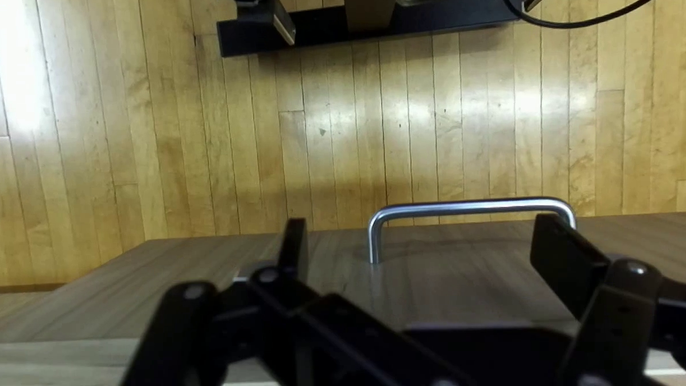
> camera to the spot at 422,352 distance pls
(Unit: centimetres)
About 7.9 centimetres from the camera.
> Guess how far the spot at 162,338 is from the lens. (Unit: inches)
Estimated at 3.6 inches.
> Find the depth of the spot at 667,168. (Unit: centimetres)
It's roughly 90.8 centimetres from the lens.
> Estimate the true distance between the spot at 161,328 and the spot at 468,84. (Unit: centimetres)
~89.7 centimetres
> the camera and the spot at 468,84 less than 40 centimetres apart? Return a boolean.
false
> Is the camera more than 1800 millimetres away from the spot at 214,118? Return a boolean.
false
